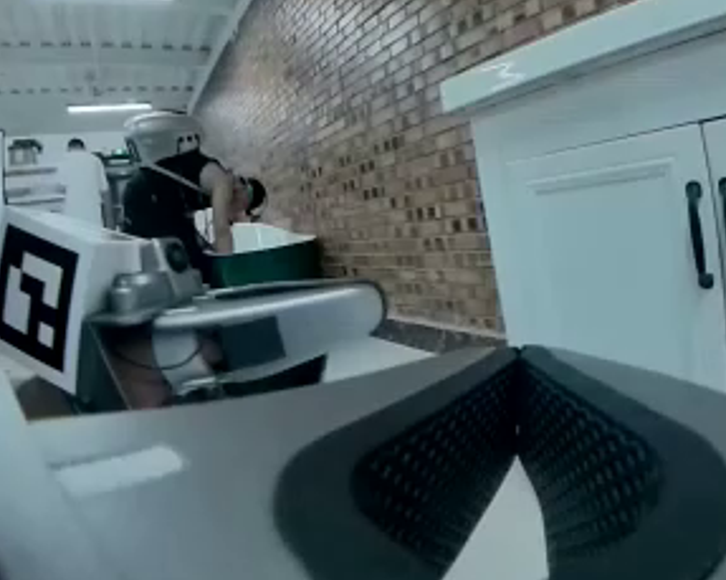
The camera depth at the spot at column 276, row 163 is 2.87 m.
The vector from the spot at column 375, row 117 to the spot at column 276, row 163 has a length of 1.44 m.
The vector from the spot at column 297, row 264 to the spot at column 208, row 56 has a length of 3.52 m.
Of the spot at column 297, row 264 and the spot at column 375, row 117, the lower depth value goes to the spot at column 375, row 117.
The spot at column 631, row 257 sits 0.40 m from the camera.
